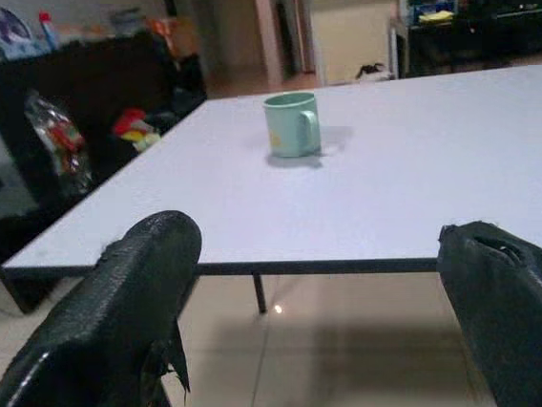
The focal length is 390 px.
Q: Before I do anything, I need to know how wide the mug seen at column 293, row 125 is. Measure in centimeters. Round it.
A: 7 centimeters
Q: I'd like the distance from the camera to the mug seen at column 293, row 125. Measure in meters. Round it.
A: 0.53 meters
